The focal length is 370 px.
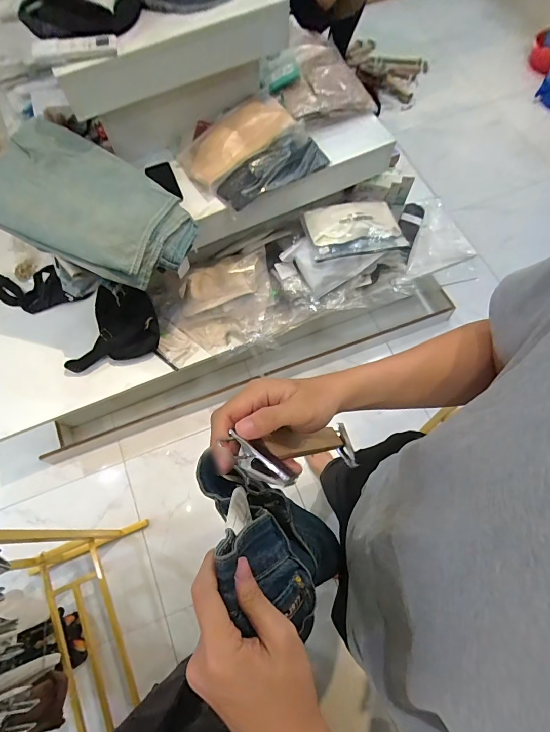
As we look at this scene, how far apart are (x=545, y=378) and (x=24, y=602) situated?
1.29m

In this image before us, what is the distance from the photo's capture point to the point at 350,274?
50.74 inches

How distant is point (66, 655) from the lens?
1018 millimetres

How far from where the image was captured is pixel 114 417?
1499mm

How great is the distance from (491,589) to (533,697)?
5.4 centimetres

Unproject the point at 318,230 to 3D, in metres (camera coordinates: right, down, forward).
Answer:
(0.135, -0.405, 1.234)

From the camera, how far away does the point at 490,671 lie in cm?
17.4

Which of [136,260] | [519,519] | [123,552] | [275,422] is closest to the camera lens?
[519,519]

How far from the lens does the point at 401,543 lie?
0.33m

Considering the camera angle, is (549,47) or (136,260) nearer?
(136,260)

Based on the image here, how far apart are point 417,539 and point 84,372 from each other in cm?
123.7

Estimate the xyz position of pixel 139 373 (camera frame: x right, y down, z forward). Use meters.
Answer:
(-0.464, 0.038, 1.283)

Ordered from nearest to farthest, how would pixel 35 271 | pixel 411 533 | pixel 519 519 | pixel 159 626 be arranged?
1. pixel 519 519
2. pixel 411 533
3. pixel 159 626
4. pixel 35 271

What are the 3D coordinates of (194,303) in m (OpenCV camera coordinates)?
(-0.273, -0.194, 1.298)

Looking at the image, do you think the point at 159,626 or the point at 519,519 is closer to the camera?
the point at 519,519

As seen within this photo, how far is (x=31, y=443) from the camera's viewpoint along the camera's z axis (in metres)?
1.45

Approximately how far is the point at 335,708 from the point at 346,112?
185.3cm

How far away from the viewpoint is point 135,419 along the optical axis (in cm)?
146.7

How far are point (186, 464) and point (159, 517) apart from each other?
0.734 ft

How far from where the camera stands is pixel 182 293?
1.31 meters

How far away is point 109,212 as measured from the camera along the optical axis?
1051 mm

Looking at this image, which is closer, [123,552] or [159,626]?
[159,626]

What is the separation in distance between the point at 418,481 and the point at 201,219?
3.503ft
